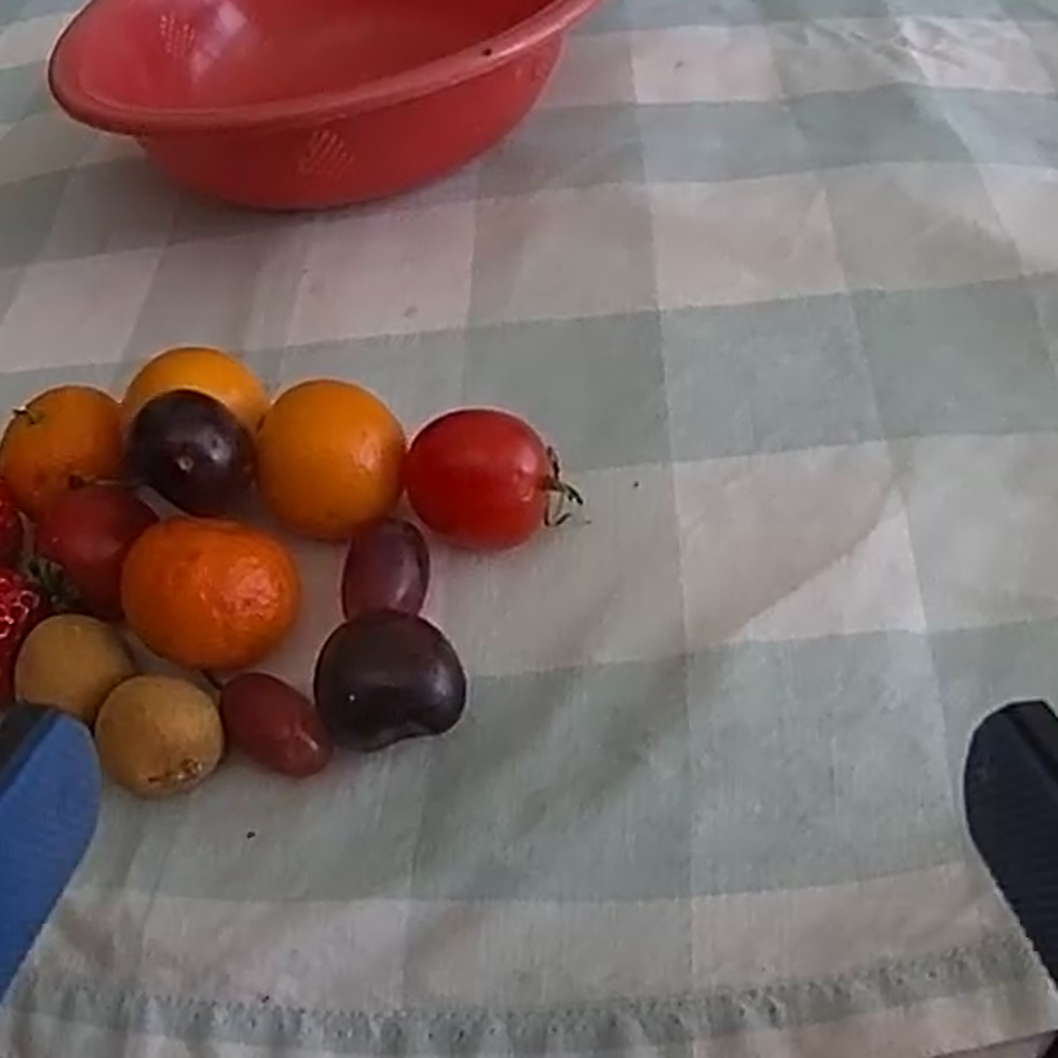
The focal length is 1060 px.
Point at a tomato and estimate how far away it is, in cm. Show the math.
Position in the image: (481, 478)
Endpoints: (445, 416), (520, 543)
Apparent size = sqrt((520 - 445)^2 + (543 - 416)^2) = 147 px
Actual size ≈ 3.3 cm
Depth = focal length * actual size / apparent size = 1060 * 3.3 / 147 = 23.8 cm
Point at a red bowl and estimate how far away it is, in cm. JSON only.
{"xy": [336, 50], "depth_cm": 40.5}
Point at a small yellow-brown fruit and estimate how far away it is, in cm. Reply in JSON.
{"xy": [155, 734], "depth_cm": 19.8}
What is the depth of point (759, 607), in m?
0.223
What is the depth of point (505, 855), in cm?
18.9
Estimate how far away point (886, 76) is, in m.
0.357
